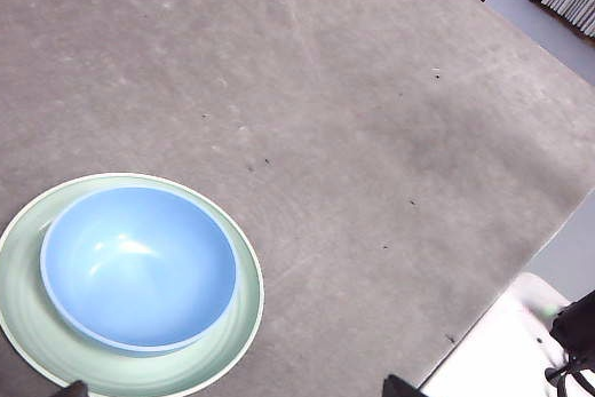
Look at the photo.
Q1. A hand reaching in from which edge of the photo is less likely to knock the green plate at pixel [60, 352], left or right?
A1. right

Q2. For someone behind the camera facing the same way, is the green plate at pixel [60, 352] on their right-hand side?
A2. no

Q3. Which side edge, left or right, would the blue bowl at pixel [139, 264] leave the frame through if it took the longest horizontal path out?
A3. right

